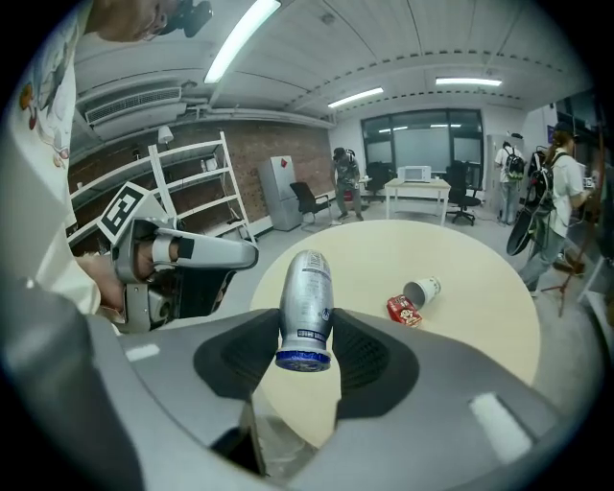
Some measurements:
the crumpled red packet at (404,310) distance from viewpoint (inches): 11.1
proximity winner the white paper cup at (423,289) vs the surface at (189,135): white paper cup at (423,289)
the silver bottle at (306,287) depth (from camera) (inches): 4.0
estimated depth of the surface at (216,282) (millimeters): 137
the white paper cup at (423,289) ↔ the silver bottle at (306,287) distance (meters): 0.318
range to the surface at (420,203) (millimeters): 3227
